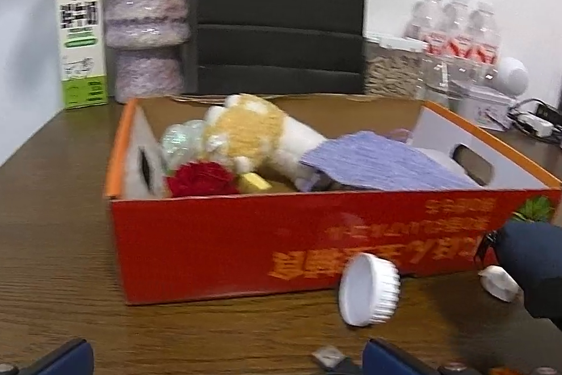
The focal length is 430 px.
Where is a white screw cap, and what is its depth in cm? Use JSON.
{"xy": [368, 291], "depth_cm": 22.4}
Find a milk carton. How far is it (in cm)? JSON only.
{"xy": [82, 39], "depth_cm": 59.4}
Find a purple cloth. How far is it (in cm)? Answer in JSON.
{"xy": [379, 166], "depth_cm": 31.4}
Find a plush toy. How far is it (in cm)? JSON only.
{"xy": [248, 129], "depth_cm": 33.2}
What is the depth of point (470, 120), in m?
0.630
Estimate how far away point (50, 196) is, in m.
0.377
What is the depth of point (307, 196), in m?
0.221
